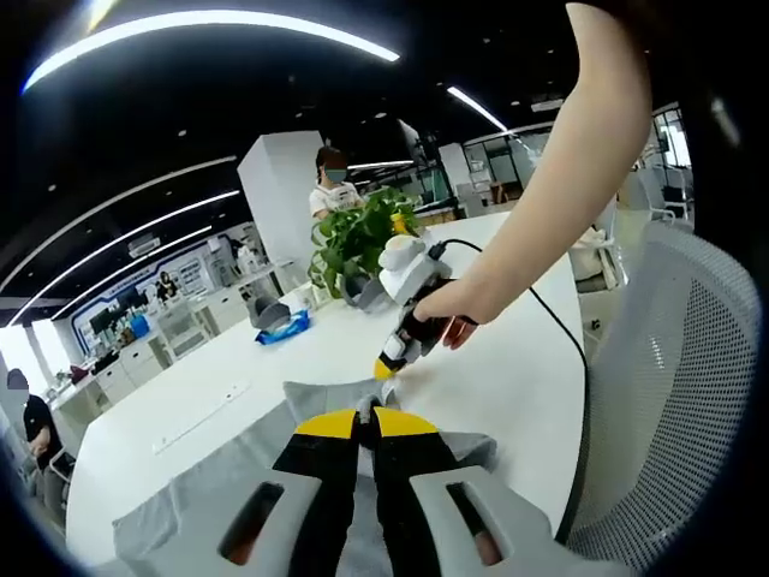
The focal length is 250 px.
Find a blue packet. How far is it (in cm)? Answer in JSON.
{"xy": [297, 325], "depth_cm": 68.4}
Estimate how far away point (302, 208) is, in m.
3.318
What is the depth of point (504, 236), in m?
0.205
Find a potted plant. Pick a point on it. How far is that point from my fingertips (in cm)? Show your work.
Where the fingertips would meet: at (370, 390), depth ≈ 12.4 cm
Potted plant: at (356, 235), depth ≈ 68.0 cm
Forward = object depth − fingertip depth = 68.0 − 12.4 = 55.6 cm
Right of the fingertips ≈ -4.9 cm
Down from the fingertips ≈ -20.7 cm
Straight-line distance = √(forward² + right² + down²) = √(55.6² + (-4.9)² + (-20.7)²) = 59.5 cm
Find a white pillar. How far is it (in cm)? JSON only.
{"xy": [276, 171], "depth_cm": 307.4}
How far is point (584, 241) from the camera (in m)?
0.727
